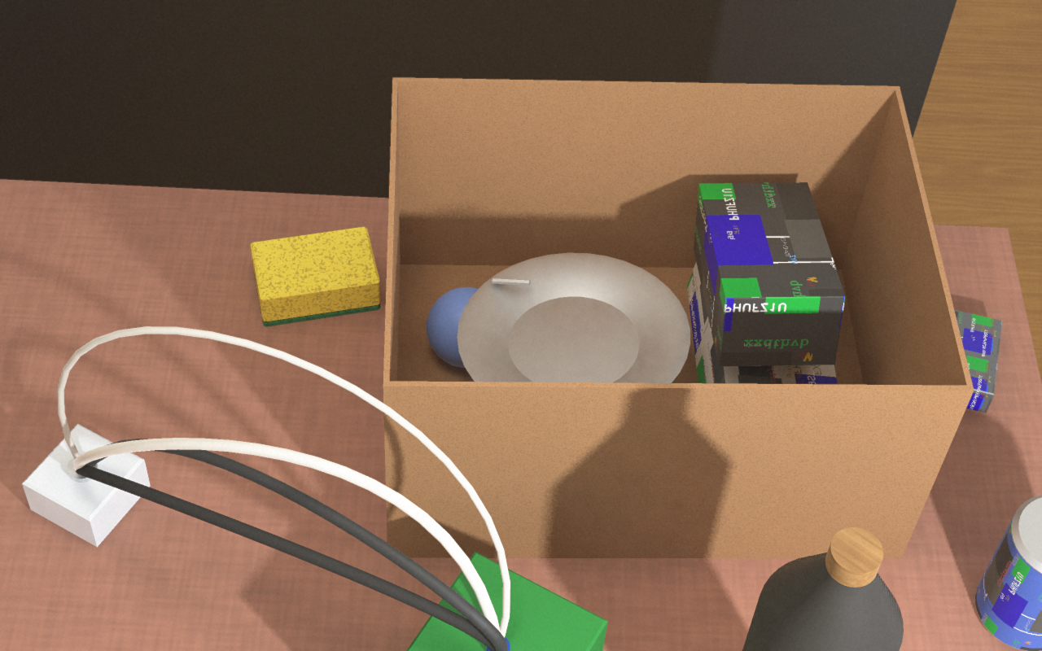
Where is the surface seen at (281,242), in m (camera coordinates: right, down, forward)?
(-0.205, -0.071, 1.434)

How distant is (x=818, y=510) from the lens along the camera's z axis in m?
1.252

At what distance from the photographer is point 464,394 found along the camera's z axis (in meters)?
1.127

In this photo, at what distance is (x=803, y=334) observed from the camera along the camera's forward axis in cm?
126.6

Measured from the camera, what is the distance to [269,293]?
4.587 feet

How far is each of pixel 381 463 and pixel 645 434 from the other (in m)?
0.266

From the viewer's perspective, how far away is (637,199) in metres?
1.416

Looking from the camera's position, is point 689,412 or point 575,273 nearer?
point 689,412

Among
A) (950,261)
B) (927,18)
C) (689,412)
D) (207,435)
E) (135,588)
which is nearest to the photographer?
(689,412)

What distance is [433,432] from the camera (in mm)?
1161

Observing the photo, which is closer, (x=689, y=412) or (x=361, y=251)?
(x=689, y=412)

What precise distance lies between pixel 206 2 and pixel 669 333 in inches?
29.80

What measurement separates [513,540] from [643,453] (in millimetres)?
146

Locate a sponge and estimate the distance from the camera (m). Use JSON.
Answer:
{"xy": [315, 276], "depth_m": 1.412}

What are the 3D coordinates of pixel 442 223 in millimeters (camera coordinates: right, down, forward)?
(-67, -87, 1432)

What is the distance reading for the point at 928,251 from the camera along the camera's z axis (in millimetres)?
1233

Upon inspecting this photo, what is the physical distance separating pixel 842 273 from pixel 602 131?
0.281m

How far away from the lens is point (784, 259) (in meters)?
1.286
